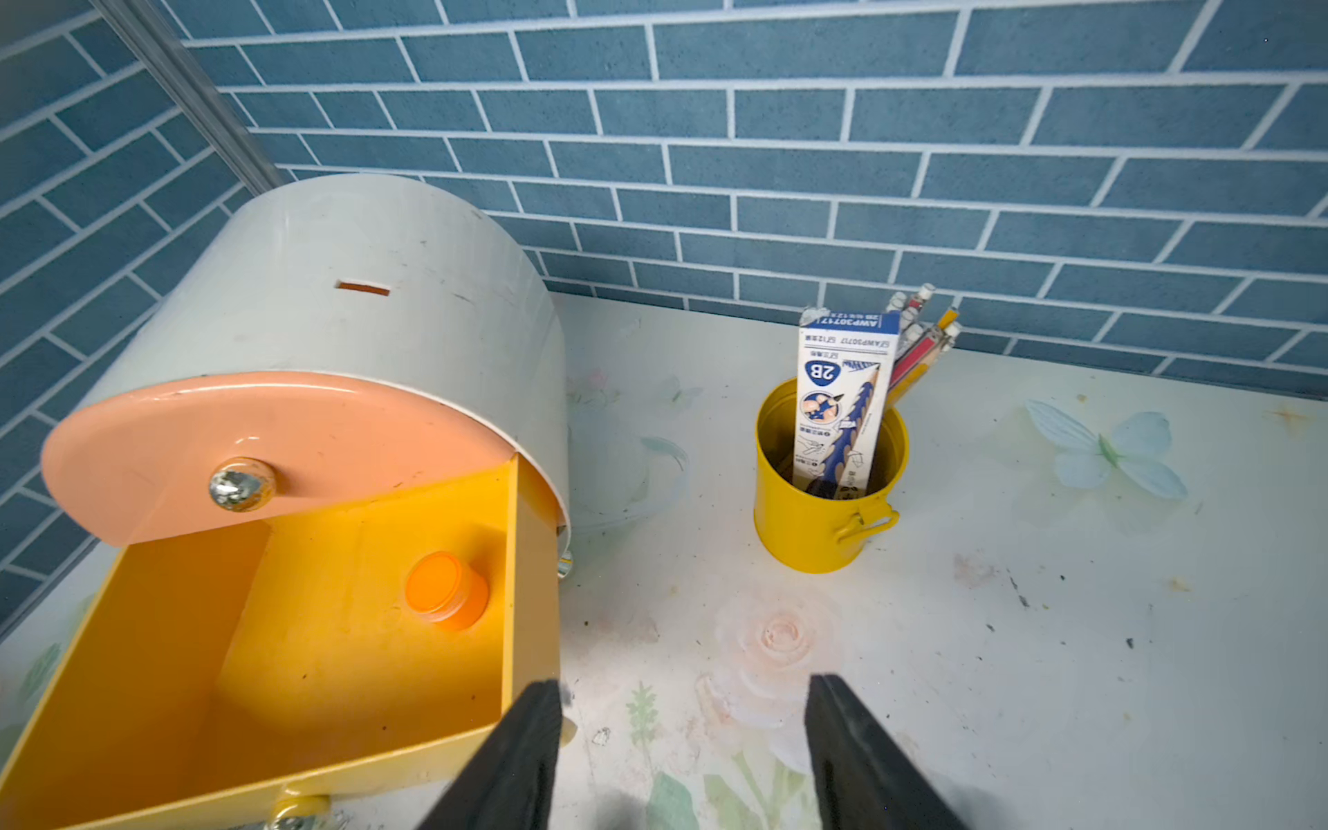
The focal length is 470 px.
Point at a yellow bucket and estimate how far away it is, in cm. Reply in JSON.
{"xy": [826, 517], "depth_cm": 29.3}
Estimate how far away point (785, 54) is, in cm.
36.1
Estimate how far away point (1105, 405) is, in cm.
42.0
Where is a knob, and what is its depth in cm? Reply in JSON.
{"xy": [242, 483], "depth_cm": 20.6}
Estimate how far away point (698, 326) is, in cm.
54.5
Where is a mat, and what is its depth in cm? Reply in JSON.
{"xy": [1006, 647], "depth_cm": 32.6}
